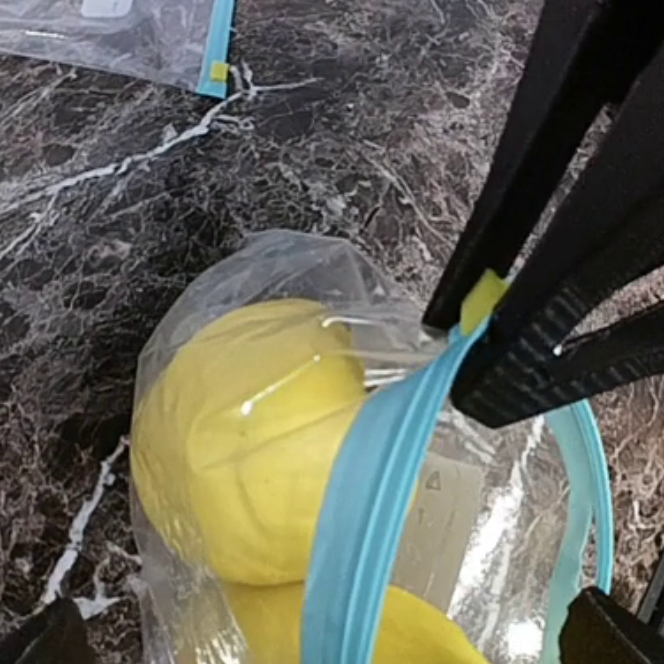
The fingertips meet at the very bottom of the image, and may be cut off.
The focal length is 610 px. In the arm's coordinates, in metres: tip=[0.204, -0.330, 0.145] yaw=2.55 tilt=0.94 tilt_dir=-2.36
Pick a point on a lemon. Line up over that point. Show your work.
Lemon: at (242, 424)
Going straight down, the gripper lands at: (329, 634)
Offset right in the image ≈ -0.013 m
Offset up in the image ≈ 0.044 m
Image right, in the arm's axes = (cos(yaw), sin(yaw)) = (cos(2.55), sin(2.55)) = (-0.830, 0.558)
Image up, in the arm's axes = (-sin(yaw), cos(yaw)) = (-0.558, -0.830)
Move = offset right * image right + offset up * image up = -0.013 * (-0.830, 0.558) + 0.044 * (-0.558, -0.830) = (-0.014, -0.044) m
Target = tip + move = (0.204, -0.330) + (-0.014, -0.044) = (0.190, -0.374) m
Distance to move = sqrt((-0.014)^2 + (-0.044)^2) = 0.046 m
Lined up to begin with (within 0.02 m)? 0.046 >= 0.02, so no
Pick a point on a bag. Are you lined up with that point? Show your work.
Bag: at (362, 557)
Going straight down, the gripper lands at: (329, 634)
Offset right in the image ≈ -0.002 m
Offset up in the image ≈ 0.012 m
Image right, in the arm's axes = (cos(yaw), sin(yaw)) = (cos(2.55), sin(2.55)) = (-0.830, 0.558)
Image up, in the arm's axes = (-sin(yaw), cos(yaw)) = (-0.558, -0.830)
Move = offset right * image right + offset up * image up = -0.002 * (-0.830, 0.558) + 0.012 * (-0.558, -0.830) = (-0.005, -0.011) m
Target = tip + move = (0.204, -0.330) + (-0.005, -0.011) = (0.199, -0.341) m
Distance to move = sqrt((-0.005)^2 + (-0.011)^2) = 0.012 m
Lined up (within 0.02 m)? 0.012 < 0.02, so yes
